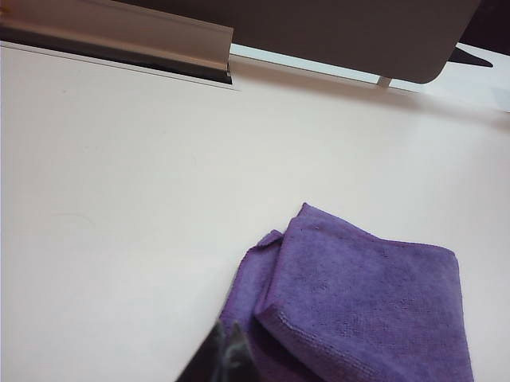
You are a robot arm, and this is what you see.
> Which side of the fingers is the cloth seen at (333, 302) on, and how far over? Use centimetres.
My estimate is 5.6 centimetres to the right.
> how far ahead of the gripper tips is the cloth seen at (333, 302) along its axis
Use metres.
About 0.113 metres, forward only.
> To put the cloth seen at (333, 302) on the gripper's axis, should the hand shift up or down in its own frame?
The gripper should go down.
